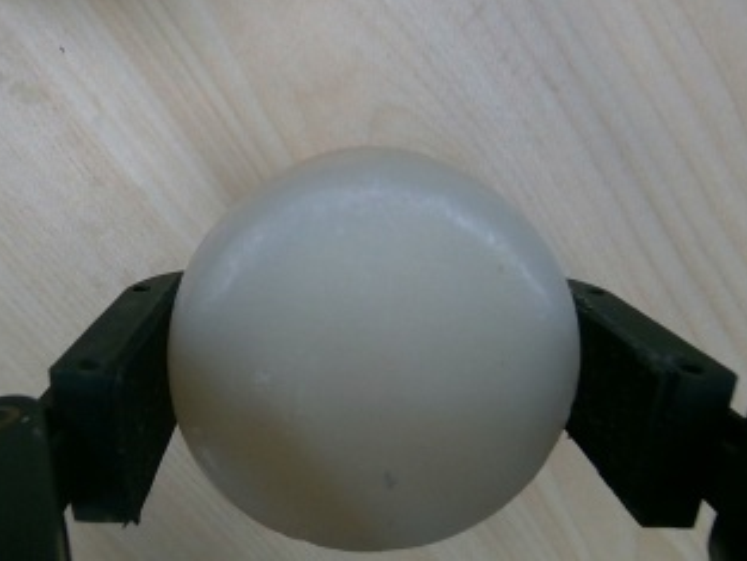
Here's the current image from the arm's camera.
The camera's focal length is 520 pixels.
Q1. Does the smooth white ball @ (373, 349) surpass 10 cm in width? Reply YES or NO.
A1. NO

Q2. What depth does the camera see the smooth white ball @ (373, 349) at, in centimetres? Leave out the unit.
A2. 7.4

